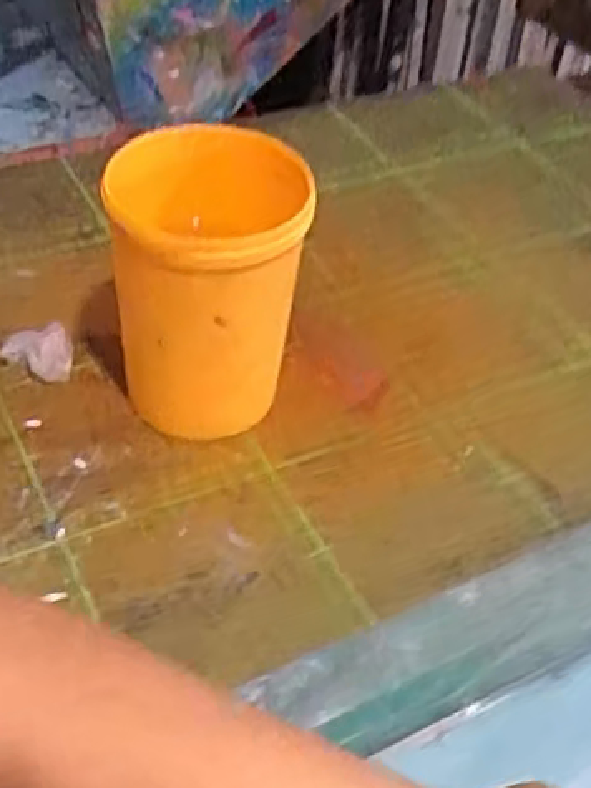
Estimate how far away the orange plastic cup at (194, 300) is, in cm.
44.5
